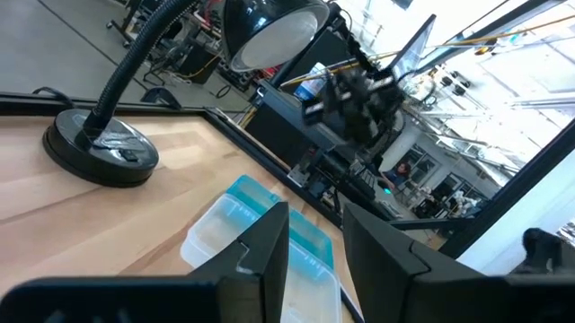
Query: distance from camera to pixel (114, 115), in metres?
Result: It's about 0.460 metres away.
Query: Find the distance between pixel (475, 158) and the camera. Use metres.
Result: Pixel (475, 158) sits about 3.992 metres away.
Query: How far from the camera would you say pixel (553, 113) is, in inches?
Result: Estimated at 142.1 inches.
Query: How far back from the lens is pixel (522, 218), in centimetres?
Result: It's roughly 66.1 centimetres from the lens.
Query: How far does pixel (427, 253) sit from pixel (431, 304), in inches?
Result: approx 0.7 inches
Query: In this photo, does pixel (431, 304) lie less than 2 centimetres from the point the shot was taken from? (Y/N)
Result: N
